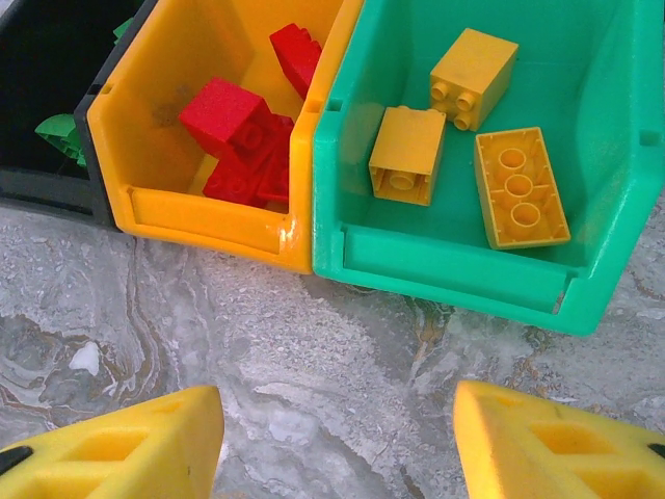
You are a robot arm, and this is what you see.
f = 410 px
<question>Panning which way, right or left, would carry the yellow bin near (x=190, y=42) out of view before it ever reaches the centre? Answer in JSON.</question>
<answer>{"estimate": "right"}</answer>
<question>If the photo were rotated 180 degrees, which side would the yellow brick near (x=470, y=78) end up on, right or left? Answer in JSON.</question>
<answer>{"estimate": "left"}</answer>
